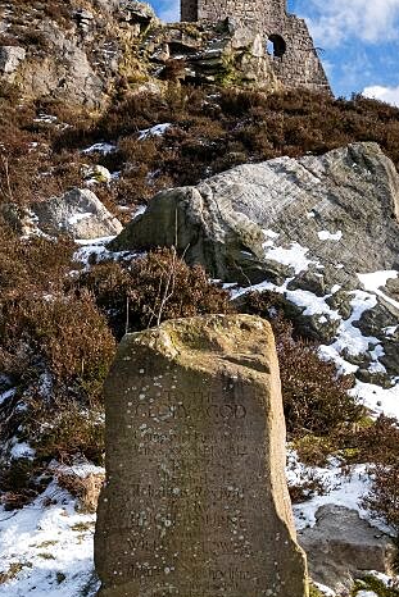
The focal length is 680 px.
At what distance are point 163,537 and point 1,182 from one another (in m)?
8.86

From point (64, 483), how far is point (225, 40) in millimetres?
20450

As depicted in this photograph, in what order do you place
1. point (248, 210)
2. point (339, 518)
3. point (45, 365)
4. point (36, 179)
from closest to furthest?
point (339, 518) → point (45, 365) → point (248, 210) → point (36, 179)

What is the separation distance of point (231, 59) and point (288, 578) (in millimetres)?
20513

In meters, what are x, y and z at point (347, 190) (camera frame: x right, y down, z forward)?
(2.14, -1.60, 10.09)

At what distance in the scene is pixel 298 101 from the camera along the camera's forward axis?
56.9 feet

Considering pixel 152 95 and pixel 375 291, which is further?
pixel 152 95

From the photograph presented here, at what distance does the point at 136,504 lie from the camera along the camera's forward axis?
12.5ft

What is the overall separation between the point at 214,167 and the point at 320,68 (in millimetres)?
22877

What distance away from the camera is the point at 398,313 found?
8.15 m

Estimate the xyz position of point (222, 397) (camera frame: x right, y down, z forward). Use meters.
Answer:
(0.12, 0.54, 3.77)

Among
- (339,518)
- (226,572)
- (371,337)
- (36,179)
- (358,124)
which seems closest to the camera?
(226,572)

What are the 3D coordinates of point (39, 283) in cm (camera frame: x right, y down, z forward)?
(-188, -18, 778)

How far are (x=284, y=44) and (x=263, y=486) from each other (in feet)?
103

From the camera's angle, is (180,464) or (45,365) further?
(45,365)

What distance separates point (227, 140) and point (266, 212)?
5.42 meters

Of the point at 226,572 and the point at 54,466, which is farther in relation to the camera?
the point at 54,466

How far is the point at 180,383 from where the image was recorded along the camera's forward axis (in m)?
3.78

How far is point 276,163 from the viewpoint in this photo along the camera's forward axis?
10272 millimetres

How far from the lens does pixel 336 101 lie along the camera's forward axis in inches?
715

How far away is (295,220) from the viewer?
369 inches

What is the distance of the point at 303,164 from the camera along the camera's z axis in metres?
10.3

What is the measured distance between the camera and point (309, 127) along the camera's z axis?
15.0m
